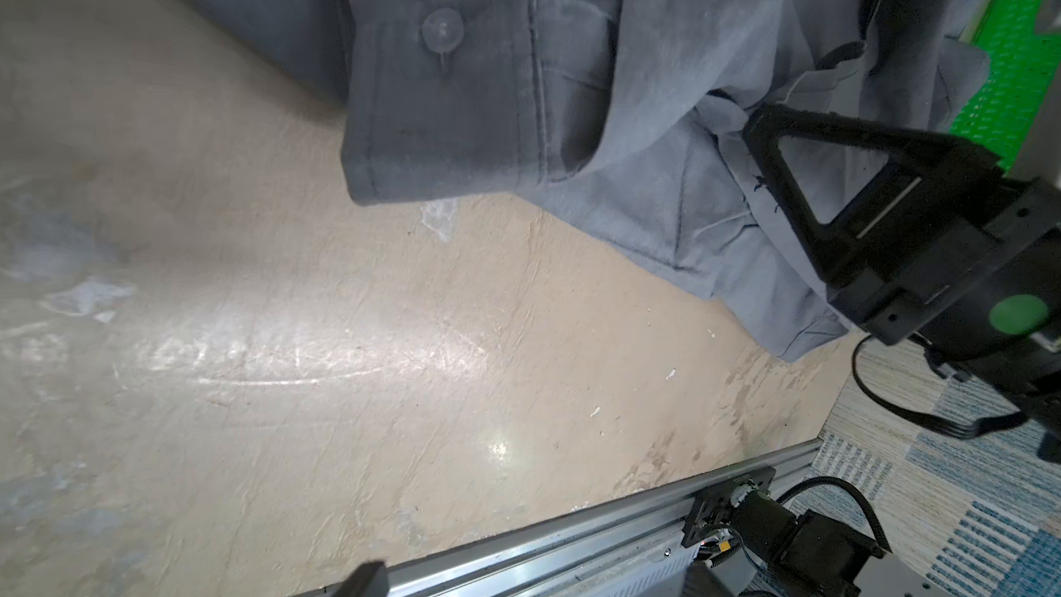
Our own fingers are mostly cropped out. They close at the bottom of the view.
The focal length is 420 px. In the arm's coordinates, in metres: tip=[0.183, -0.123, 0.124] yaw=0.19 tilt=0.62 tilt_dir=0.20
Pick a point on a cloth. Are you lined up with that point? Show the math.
Cloth: at (579, 43)
Where the gripper would land, going straight down: (365, 369)
Gap right in the picture ≈ 0.066 m
Gap up in the picture ≈ 0.107 m
Picture right, in the arm's axes = (cos(yaw), sin(yaw)) = (cos(0.19), sin(0.19)) = (0.982, 0.189)
Picture up, in the arm's axes = (-sin(yaw), cos(yaw)) = (-0.189, 0.982)
Move = gap right × picture right + gap up × picture up = 0.066 × (0.982, 0.189) + 0.107 × (-0.189, 0.982) = (0.045, 0.118) m
New position = tip + move = (0.183, -0.123) + (0.045, 0.118) = (0.228, -0.005) m
Length of the move = √(0.045² + 0.118²) = 0.126 m
Lined up (within 0.02 m)? 0.126 ≥ 0.02, so no
